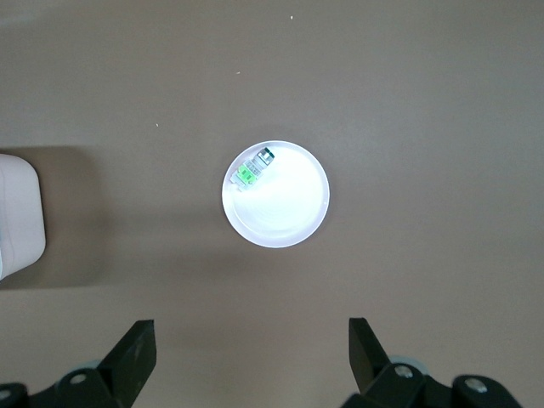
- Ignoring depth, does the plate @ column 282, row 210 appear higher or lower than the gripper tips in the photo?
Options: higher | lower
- higher
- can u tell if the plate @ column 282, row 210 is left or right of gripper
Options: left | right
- right
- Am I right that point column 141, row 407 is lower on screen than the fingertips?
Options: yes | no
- yes
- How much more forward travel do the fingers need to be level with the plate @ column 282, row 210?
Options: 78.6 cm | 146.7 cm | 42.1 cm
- 42.1 cm
